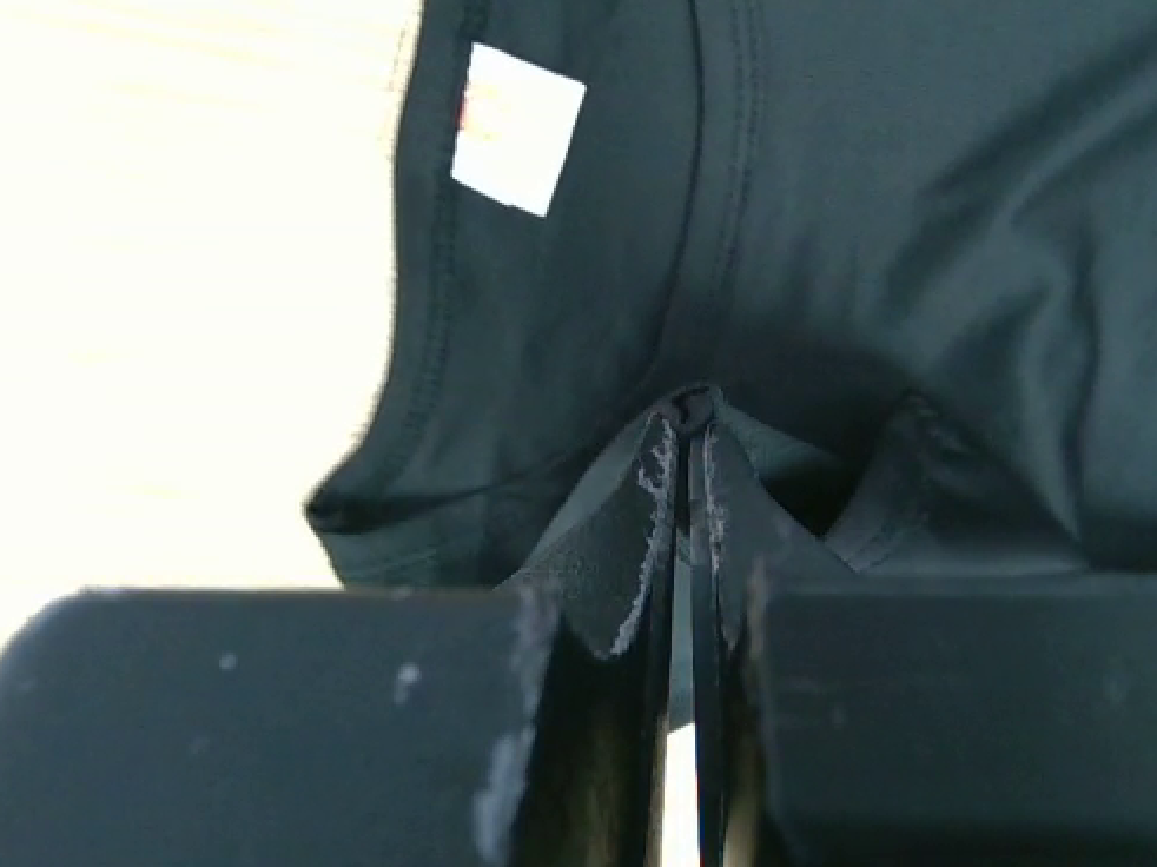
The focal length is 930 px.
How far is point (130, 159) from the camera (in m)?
0.20
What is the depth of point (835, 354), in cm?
23.5
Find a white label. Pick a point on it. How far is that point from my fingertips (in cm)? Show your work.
Where the fingertips would meet: pixel (690, 429), depth ≈ 14.9 cm
White label: pixel (517, 111), depth ≈ 20.2 cm
Ahead = object depth − fingertip depth = 20.2 − 14.9 = 5.3 cm
Right of the fingertips ≈ -3.9 cm
Down from the fingertips ≈ -6.3 cm
Total distance = √(ahead² + right² + down²) = √(5.3² + (-3.9)² + (-6.3)²) = 9.1 cm
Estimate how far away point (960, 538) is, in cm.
23.5
